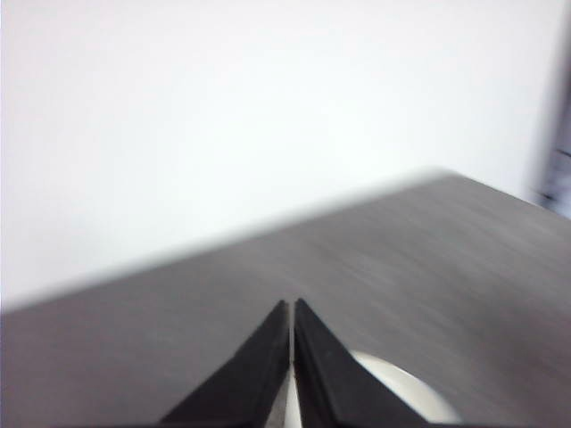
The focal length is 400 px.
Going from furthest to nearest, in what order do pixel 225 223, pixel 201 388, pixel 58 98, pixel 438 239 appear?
pixel 438 239 > pixel 225 223 > pixel 58 98 > pixel 201 388

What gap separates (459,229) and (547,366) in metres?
0.40

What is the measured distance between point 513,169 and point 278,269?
101.2cm

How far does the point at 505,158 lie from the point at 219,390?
146.3cm

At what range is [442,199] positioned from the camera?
3.588 ft

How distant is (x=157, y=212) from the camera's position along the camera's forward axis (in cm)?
75.6

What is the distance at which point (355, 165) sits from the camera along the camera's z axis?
1.00 m

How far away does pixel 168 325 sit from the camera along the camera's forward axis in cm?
65.3

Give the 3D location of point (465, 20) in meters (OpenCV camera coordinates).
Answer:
(0.423, -0.474, 0.995)

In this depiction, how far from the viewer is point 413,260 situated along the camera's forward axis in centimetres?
83.9

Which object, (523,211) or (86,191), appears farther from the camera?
(523,211)

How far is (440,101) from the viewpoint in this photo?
107.0cm

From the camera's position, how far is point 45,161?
61.7 cm

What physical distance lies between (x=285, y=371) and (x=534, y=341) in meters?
0.69

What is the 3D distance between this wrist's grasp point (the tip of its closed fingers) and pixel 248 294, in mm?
619

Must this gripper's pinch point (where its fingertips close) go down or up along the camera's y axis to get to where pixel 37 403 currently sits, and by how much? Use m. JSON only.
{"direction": "down", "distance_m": 0.213}

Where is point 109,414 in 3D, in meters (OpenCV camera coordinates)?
(-0.230, 0.251, 0.512)

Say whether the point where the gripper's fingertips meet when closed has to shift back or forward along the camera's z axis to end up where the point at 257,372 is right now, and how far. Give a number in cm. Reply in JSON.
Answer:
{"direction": "back", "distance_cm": 4.2}

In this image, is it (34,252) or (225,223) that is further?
(225,223)

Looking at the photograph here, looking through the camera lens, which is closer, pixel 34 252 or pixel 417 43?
pixel 34 252

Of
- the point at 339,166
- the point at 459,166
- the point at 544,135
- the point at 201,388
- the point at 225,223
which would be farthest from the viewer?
the point at 544,135

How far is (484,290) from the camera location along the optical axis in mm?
763

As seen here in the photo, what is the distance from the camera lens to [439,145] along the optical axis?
1143 mm

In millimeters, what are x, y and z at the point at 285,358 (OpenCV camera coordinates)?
(-2, 37, 105)

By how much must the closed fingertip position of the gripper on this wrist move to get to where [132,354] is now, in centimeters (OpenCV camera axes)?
(-23.5, 17.6, 47.4)

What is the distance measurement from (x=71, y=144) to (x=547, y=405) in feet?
2.55

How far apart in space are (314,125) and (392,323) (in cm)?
44.2
